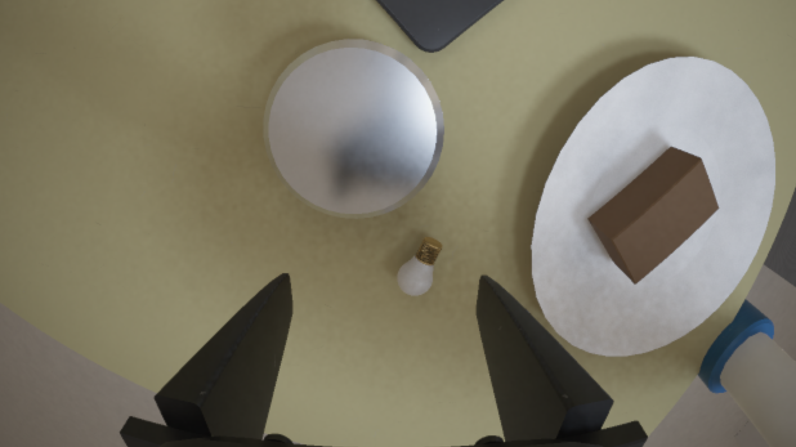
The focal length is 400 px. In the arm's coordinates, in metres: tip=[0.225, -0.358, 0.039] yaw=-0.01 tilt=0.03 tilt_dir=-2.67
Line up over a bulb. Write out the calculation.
Bulb: at (419, 268)
Spot straight below the gripper: (389, 203)
Gap right in the image ≈ 0.017 m
Gap up in the image ≈ -0.032 m
Image right, in the arm's axes = (cos(yaw), sin(yaw)) = (cos(-0.01), sin(-0.01)) = (1.000, -0.010)
Image up, in the arm's axes = (-sin(yaw), cos(yaw)) = (0.010, 1.000)
Move = gap right × image right + gap up × image up = 0.017 × (1.000, -0.010) + (-0.032) × (0.010, 1.000) = (0.017, -0.032) m
Target = tip + move = (0.225, -0.358) + (0.017, -0.032) = (0.242, -0.390) m
Length of the move = √(0.017² + (-0.032)²) = 0.036 m
Lined up already (within 0.02 m)? 0.036 ≥ 0.02, so no
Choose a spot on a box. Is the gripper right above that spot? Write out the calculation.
Box: at (656, 213)
Spot straight below the gripper: (389, 203)
Gap right in the image ≈ 0.146 m
Gap up in the image ≈ 0.006 m, ignoring height (the point only appears below the landing spot because of the viewpoint)
Image right, in the arm's axes = (cos(yaw), sin(yaw)) = (cos(-0.01), sin(-0.01)) = (1.000, -0.010)
Image up, in the arm's axes = (-sin(yaw), cos(yaw)) = (0.010, 1.000)
Move = gap right × image right + gap up × image up = 0.146 × (1.000, -0.010) + 0.006 × (0.010, 1.000) = (0.146, 0.005) m
Target = tip + move = (0.225, -0.358) + (0.146, 0.005) = (0.371, -0.353) m
Length of the move = √(0.146² + 0.005²) = 0.146 m
Lined up (within 0.02 m)? 0.146 ≥ 0.02, so no
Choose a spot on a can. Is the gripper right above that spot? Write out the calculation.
Can: at (353, 129)
Spot straight below the gripper: (389, 203)
Gap right in the image ≈ -0.016 m
Gap up in the image ≈ 0.048 m
Image right, in the arm's axes = (cos(yaw), sin(yaw)) = (cos(-0.01), sin(-0.01)) = (1.000, -0.010)
Image up, in the arm's axes = (-sin(yaw), cos(yaw)) = (0.010, 1.000)
Move = gap right × image right + gap up × image up = -0.016 × (1.000, -0.010) + 0.048 × (0.010, 1.000) = (-0.016, 0.048) m
Target = tip + move = (0.225, -0.358) + (-0.016, 0.048) = (0.209, -0.310) m
Length of the move = √((-0.016)² + 0.048²) = 0.051 m
Lined up (within 0.02 m)? 0.051 ≥ 0.02, so no
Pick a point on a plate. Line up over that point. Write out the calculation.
Plate: at (611, 162)
Spot straight below the gripper: (389, 203)
Gap right in the image ≈ 0.130 m
Gap up in the image ≈ 0.026 m
Image right, in the arm's axes = (cos(yaw), sin(yaw)) = (cos(-0.01), sin(-0.01)) = (1.000, -0.010)
Image up, in the arm's axes = (-sin(yaw), cos(yaw)) = (0.010, 1.000)
Move = gap right × image right + gap up × image up = 0.130 × (1.000, -0.010) + 0.026 × (0.010, 1.000) = (0.130, 0.025) m
Target = tip + move = (0.225, -0.358) + (0.130, 0.025) = (0.355, -0.333) m
Length of the move = √(0.130² + 0.025²) = 0.132 m
Lined up already (within 0.02 m)? 0.132 ≥ 0.02, so no
